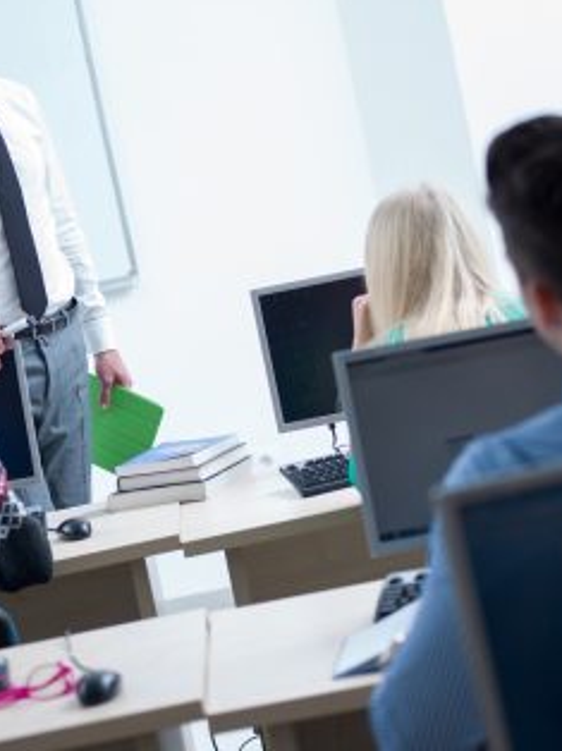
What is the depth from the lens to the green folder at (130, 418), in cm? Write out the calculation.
Edges: (116, 386), (116, 472)
Real span across the view ~ 20.3 cm
Span in the image = 472 - 386 = 86 px
Focal length ~ 1710 px
Distance = focal length * real span / span in the image = 1710 * 20.3 / 86 = 403.6 cm
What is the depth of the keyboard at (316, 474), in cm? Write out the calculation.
Edges: (284, 477), (349, 461)
Real span across the view ~ 13.9 cm
Span in the image = sqrt((349 - 284)**2 + (477 - 461)**2) = 67 px
Distance = focal length * real span / span in the image = 1710 * 13.9 / 67 = 354.8 cm
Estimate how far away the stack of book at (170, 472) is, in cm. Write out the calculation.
Edges: (116, 472), (249, 456)
Real span across the view ~ 29.5 cm
Span in the image = sqrt((249 - 116)**2 + (472 - 456)**2) = 134 px
Distance = focal length * real span / span in the image = 1710 * 29.5 / 134 = 376.5 cm
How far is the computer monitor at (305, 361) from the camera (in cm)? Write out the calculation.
Edges: (308, 279), (308, 428)
Real span across the view ~ 32.7 cm
Span in the image = 428 - 279 = 149 px
Distance = focal length * real span / span in the image = 1710 * 32.7 / 149 = 375.3 cm
